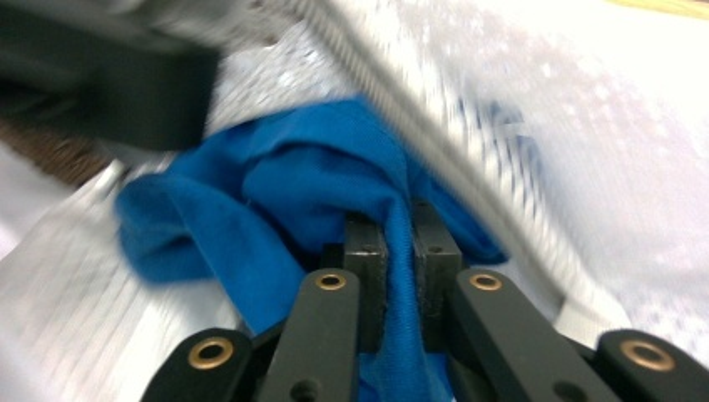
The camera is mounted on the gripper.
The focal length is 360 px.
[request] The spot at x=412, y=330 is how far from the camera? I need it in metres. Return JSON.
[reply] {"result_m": 0.078}
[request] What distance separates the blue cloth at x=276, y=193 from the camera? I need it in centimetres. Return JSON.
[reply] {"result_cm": 9.6}
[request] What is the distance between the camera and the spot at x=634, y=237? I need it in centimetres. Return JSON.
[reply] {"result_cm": 15.9}
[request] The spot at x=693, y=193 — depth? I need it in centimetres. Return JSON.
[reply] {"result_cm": 17.3}
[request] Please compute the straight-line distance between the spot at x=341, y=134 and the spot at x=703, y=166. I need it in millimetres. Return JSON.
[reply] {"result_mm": 199}
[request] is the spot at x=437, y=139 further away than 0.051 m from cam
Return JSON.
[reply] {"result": true}
